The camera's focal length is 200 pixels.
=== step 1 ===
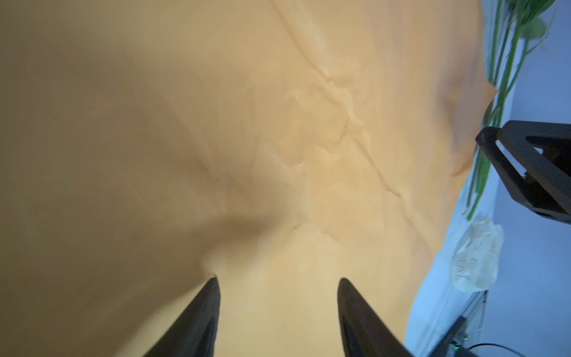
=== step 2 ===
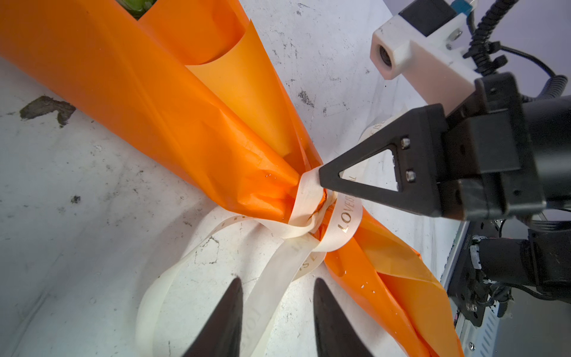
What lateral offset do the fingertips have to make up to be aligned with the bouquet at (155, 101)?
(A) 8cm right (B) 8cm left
(B)
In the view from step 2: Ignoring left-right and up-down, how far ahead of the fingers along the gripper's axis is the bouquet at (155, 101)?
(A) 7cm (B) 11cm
(A)
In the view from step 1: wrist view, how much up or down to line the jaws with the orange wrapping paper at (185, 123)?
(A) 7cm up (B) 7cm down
(A)
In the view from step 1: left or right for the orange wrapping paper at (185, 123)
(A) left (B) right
(A)
